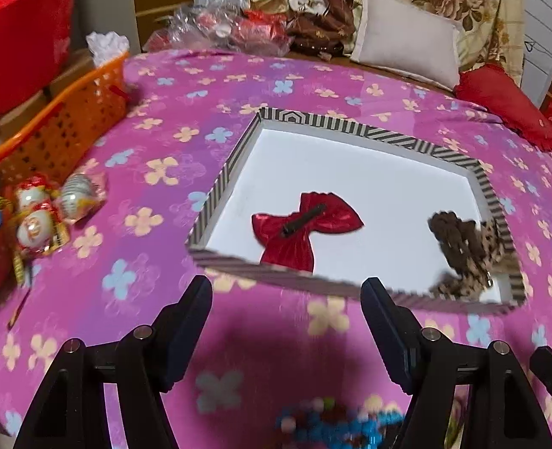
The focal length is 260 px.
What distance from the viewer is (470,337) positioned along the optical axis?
0.603 ft

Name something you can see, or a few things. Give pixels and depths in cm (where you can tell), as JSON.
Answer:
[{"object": "orange basket", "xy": [53, 126]}, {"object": "leopard-print bow", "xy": [466, 244], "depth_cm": 22.7}, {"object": "white pillow", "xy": [407, 41], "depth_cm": 64.4}, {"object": "striped-rim box", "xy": [219, 182], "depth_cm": 24.8}, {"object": "red bow clip", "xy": [305, 227], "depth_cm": 23.7}, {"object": "colourful bead bracelet", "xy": [332, 430]}]

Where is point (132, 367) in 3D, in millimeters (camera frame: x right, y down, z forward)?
(-42, 41, 60)

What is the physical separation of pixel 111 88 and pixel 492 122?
857 millimetres

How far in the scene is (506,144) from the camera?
42.4cm

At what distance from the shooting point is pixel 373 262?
235 mm

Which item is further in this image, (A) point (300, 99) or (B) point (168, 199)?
(A) point (300, 99)

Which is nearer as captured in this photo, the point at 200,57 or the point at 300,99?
the point at 300,99

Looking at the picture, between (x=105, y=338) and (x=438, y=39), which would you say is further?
(x=438, y=39)

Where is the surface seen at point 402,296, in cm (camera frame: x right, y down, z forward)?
(9.8, 5.7, 18.3)

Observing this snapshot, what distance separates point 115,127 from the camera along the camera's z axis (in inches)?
14.80

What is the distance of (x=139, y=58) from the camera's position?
0.542 metres

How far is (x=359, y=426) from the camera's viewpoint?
13.1 centimetres

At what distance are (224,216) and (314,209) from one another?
8.9 centimetres

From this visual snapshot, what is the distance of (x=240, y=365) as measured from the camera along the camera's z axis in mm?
179

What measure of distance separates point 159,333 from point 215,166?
259 mm

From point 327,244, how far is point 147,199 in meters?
0.205

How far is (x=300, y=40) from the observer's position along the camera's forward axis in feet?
2.277
